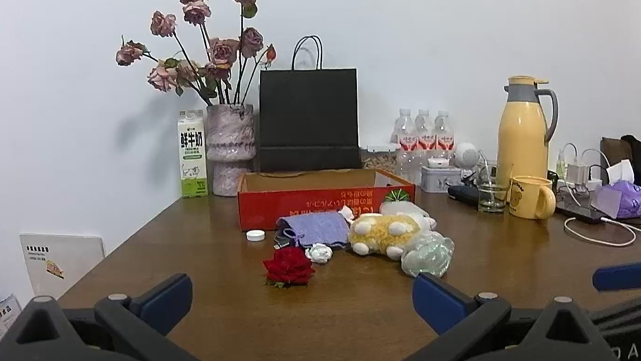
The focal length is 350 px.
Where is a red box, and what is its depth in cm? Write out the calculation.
Location: (268, 196)
Edge pixels: (238, 202), (414, 195)
Apparent span = √((414 - 238)² + (202 - 195)²) = 176 px
Physical span ≈ 32.1 cm
Distance = focal length · physical span / apparent span = 350 · 32.1 / 176 = 63.8 cm
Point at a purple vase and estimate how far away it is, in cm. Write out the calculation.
Location: (229, 142)
Edge pixels: (206, 150), (255, 150)
Apparent span = 255 - 206 = 49 px
Physical span ≈ 13.0 cm
Distance = focal length · physical span / apparent span = 350 · 13.0 / 49 = 92.9 cm
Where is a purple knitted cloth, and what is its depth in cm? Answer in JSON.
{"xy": [327, 228], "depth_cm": 53.1}
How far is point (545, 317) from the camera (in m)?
0.072
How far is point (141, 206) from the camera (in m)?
1.013
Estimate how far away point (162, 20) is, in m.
0.714
